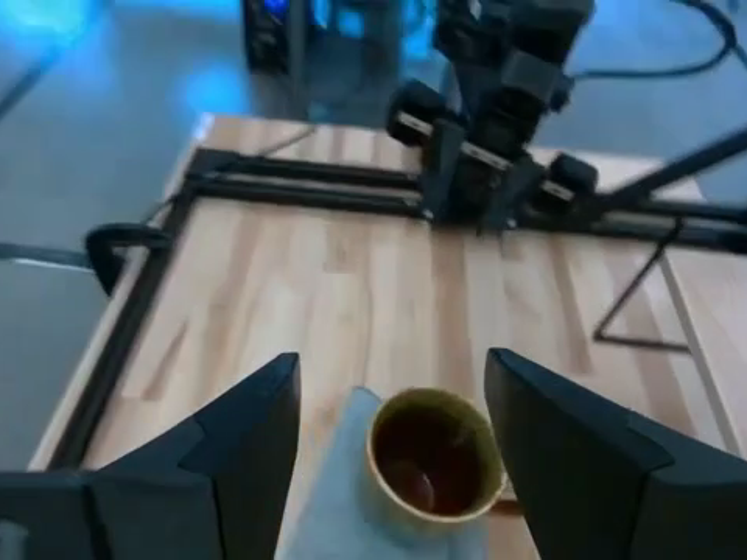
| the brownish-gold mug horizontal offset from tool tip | right by 68 millimetres |
